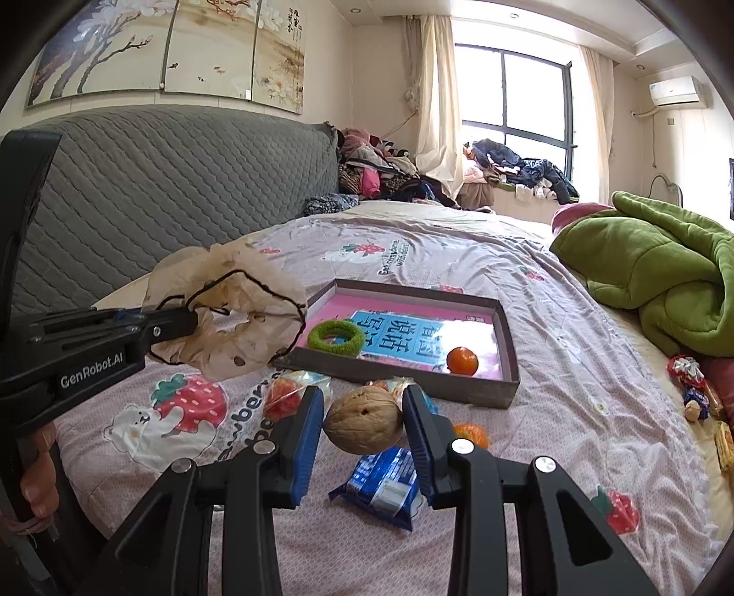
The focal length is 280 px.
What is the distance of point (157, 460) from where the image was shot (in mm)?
196

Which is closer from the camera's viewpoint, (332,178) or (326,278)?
(326,278)

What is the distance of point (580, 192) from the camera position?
2.222 metres

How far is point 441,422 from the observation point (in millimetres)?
90

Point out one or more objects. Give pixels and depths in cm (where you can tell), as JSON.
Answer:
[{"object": "bed", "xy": [528, 294], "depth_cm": 52.9}, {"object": "shallow box", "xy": [503, 388], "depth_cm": 26.6}, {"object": "tray", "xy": [507, 362], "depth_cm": 32.5}, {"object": "bedspread", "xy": [572, 435], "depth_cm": 22.1}, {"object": "green ring", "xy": [336, 337]}, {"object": "blue booklet", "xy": [415, 339], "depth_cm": 39.1}]

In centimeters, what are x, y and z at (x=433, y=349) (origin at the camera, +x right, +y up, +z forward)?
(9.3, -3.8, 37.2)

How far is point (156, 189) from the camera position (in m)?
0.612

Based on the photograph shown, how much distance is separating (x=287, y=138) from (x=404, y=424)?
1.579 metres

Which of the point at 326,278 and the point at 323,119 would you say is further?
the point at 323,119

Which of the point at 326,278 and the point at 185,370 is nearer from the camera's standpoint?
the point at 185,370

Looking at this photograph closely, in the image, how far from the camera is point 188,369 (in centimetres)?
31.9

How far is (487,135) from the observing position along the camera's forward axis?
8.720 feet

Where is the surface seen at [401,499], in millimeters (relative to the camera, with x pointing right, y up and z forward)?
(26, -128, 172)

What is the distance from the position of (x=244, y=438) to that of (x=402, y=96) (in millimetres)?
3090

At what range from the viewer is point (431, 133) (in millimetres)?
2156

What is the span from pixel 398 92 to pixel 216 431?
10.223 feet

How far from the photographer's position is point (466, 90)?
2422 mm

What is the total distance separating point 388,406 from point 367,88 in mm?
3229
